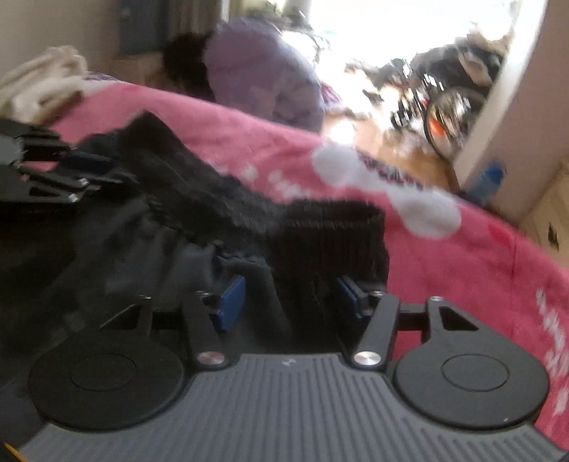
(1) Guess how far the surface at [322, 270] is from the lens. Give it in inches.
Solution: 6.4 in.
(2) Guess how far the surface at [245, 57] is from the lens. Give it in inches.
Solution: 25.2 in.
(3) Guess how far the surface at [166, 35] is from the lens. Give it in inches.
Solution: 40.3 in.
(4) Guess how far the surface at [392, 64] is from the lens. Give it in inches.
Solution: 59.5 in.
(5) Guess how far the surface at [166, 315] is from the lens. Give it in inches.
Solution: 3.1 in.
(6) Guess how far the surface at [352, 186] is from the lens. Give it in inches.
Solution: 10.6 in.
